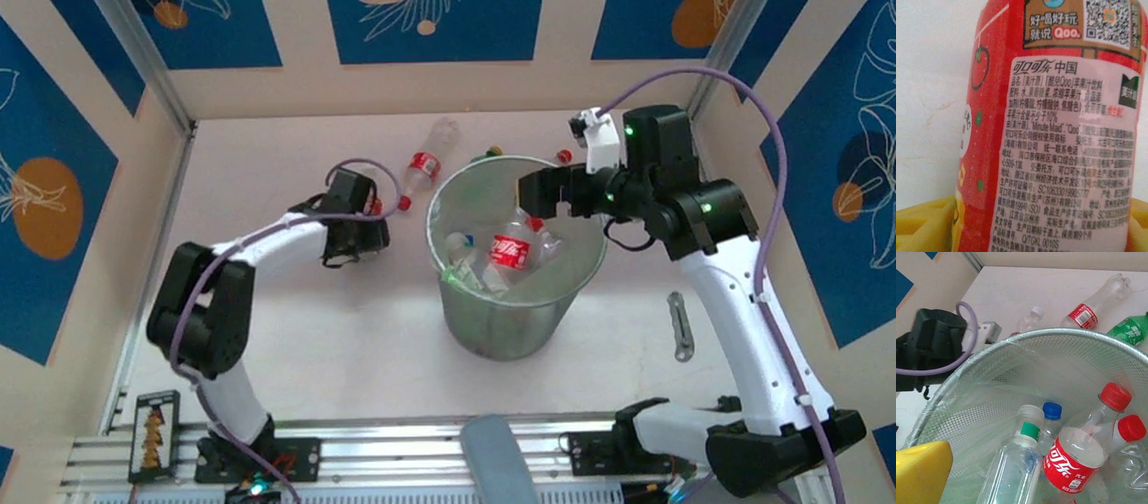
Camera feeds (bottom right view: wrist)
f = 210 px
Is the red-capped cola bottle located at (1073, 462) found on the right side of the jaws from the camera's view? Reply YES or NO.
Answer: YES
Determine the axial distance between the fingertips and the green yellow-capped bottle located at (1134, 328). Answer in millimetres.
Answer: 342 millimetres
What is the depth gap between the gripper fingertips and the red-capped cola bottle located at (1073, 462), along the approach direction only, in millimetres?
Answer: 86 millimetres
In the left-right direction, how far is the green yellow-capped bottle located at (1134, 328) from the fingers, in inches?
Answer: 6.3 inches right
